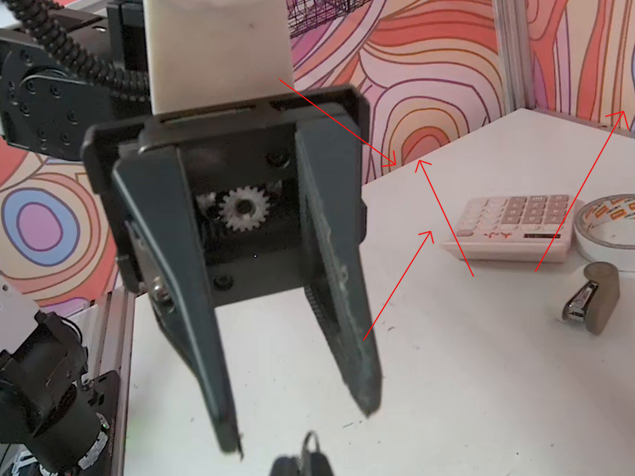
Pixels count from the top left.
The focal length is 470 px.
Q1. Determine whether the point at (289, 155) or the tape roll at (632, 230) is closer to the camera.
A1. the point at (289, 155)

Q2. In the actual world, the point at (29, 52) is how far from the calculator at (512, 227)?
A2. approx. 46.7cm

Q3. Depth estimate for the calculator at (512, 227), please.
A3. approx. 51.7cm

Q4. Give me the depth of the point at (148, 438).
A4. approx. 47.5cm

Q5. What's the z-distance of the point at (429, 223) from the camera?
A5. approx. 62.0cm

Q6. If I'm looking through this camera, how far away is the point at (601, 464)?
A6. approx. 33.3cm

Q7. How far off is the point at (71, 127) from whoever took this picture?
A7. approx. 22.5cm

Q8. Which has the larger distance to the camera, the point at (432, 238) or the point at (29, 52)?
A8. the point at (432, 238)

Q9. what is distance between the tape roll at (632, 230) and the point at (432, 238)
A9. approx. 20.5cm

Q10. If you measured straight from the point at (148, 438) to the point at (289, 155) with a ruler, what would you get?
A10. approx. 41.6cm

